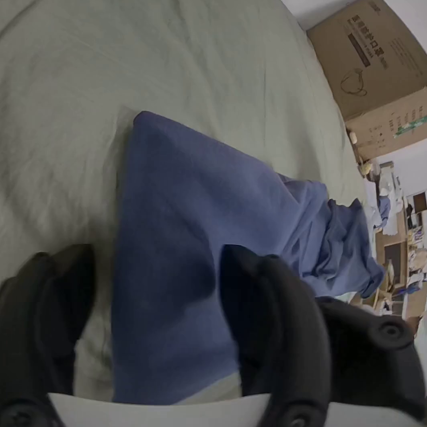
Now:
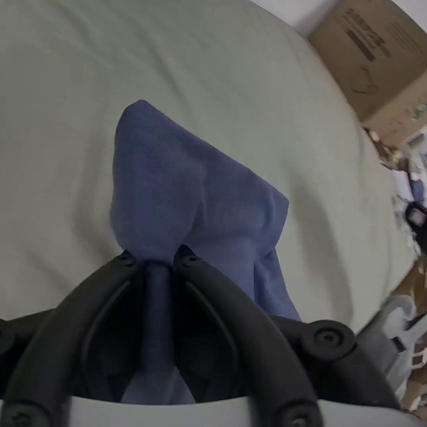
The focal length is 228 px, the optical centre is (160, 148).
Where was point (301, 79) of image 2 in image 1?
[297, 53]
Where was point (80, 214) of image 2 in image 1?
[5, 34]
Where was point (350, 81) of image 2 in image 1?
[340, 81]
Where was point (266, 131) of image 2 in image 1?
[259, 64]
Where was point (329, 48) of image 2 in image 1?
[326, 47]
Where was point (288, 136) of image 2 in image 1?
[280, 82]
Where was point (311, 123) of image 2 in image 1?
[302, 89]
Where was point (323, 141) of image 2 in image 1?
[312, 110]
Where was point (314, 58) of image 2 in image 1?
[310, 49]
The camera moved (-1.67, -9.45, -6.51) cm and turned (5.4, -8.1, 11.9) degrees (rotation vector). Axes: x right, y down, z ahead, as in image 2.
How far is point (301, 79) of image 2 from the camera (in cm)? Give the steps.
Same point in image 1: (297, 53)
Lens distortion: too large to triangulate
Depth ≈ 55.5 cm
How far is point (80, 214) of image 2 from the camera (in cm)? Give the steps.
Same point in image 1: (5, 34)
Lens distortion: too large to triangulate
Depth ≈ 18.5 cm
